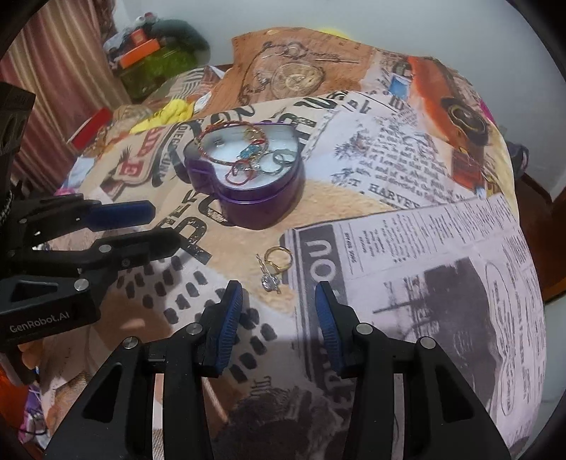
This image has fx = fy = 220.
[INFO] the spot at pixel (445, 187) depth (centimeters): 16.0
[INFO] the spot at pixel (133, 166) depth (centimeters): 23.7
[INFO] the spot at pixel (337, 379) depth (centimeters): 9.4
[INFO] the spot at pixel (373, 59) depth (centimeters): 43.7
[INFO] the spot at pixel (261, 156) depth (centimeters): 16.7
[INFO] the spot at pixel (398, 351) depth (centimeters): 6.5
